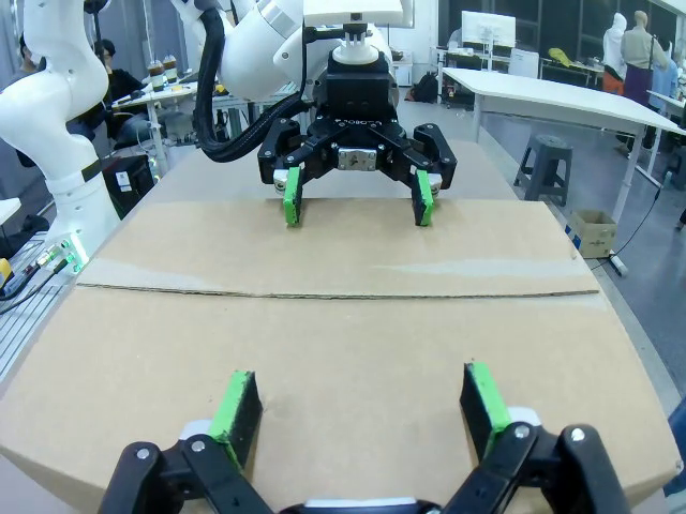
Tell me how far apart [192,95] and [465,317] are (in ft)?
7.010

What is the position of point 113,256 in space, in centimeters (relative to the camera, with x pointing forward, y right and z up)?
(24.5, -16.6, 0.8)

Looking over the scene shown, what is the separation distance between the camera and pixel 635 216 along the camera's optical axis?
2107 millimetres

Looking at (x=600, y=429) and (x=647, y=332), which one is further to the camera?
(x=647, y=332)

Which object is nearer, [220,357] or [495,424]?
[495,424]

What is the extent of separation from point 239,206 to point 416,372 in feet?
0.643

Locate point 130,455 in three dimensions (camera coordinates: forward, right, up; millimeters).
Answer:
(83, -57, -50)

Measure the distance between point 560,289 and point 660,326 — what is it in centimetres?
179.1

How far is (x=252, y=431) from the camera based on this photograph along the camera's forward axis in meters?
0.130

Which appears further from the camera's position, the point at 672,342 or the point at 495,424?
the point at 672,342

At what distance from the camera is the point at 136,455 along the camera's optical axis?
0.084 meters

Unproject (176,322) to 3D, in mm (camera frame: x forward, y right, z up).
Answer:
(196, -91, -30)

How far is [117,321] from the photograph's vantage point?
0.196 metres

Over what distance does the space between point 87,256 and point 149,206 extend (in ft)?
1.489

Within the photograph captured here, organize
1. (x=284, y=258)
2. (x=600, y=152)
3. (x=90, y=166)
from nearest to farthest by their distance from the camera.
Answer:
(x=284, y=258) < (x=90, y=166) < (x=600, y=152)

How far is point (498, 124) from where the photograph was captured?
3.799 meters

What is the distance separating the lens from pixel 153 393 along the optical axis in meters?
0.161

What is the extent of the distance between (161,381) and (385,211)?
0.630 feet

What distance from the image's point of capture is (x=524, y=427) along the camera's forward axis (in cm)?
8.9

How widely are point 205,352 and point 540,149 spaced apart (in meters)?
2.473

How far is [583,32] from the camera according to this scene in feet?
14.076

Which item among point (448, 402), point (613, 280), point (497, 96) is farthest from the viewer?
point (613, 280)

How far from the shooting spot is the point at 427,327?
19.1cm
